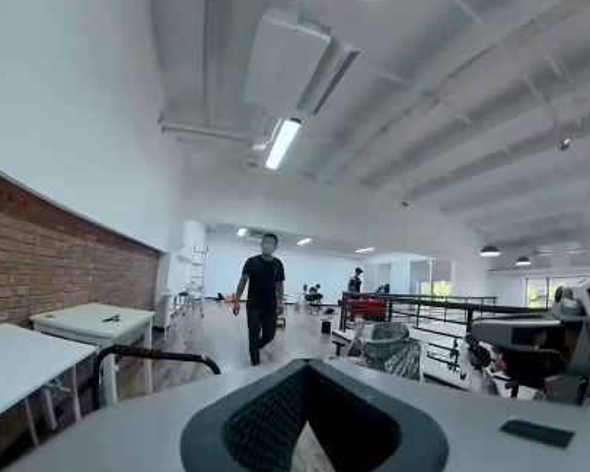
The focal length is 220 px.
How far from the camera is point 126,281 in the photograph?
2.208 m

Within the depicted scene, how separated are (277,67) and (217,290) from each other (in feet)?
17.107

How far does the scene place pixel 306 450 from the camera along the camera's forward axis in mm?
1078

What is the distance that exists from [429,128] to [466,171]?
60.35 inches

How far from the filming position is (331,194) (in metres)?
4.787

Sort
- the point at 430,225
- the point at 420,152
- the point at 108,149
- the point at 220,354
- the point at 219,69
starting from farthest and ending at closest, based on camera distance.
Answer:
the point at 430,225, the point at 420,152, the point at 220,354, the point at 219,69, the point at 108,149

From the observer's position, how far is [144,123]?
6.121 feet

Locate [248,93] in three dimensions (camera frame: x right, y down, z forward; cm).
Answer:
(-42.6, -130.3, 183.7)

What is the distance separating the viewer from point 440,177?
4.120 m

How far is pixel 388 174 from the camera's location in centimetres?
436.4

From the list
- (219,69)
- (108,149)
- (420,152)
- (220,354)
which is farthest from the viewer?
(420,152)

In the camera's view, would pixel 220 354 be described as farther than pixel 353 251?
No

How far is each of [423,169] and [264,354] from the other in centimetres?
441.6

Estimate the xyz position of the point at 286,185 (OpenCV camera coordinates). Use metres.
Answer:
(-0.181, -1.042, 4.525)

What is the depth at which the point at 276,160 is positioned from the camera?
3.157m

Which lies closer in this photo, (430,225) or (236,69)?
(236,69)

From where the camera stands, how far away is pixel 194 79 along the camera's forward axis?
2.083m

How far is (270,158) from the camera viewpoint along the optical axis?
10.087 ft

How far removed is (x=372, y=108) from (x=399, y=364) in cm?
301.4

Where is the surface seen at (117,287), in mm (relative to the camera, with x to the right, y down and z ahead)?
(-1930, 524, 1984)

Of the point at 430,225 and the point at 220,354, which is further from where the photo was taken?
the point at 430,225

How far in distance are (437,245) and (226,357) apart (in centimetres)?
567.7

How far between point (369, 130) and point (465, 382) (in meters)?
3.613
